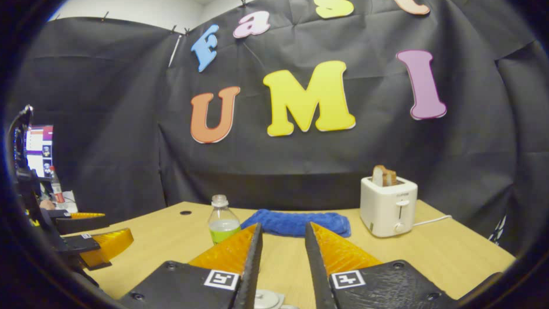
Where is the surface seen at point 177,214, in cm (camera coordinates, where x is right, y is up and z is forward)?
(-42.7, -30.2, 71.7)

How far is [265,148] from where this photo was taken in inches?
29.42

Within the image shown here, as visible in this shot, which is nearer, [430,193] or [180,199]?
[430,193]

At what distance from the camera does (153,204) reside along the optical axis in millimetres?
859

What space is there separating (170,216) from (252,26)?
1.137 metres

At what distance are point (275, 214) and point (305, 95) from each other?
0.515m

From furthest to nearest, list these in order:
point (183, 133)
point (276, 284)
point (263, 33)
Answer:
point (183, 133), point (263, 33), point (276, 284)

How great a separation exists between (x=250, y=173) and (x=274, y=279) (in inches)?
19.95

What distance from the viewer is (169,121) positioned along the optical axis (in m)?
0.935

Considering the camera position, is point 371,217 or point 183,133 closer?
point 371,217

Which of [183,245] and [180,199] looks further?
[180,199]

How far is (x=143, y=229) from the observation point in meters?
0.524

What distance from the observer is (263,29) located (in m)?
0.776

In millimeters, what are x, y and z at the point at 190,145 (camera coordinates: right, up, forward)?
(-431, 48, 900)

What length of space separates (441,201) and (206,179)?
1.022 m

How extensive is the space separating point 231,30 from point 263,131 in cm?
74.6

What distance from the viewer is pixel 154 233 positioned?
511mm

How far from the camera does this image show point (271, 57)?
0.746 m

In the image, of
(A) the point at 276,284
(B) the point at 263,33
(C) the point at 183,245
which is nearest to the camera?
(A) the point at 276,284

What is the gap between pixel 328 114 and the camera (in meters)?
0.647

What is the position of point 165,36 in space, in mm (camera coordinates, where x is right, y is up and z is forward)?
(-853, 987, 984)

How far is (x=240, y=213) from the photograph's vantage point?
29.09 inches

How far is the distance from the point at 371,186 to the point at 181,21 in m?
2.121
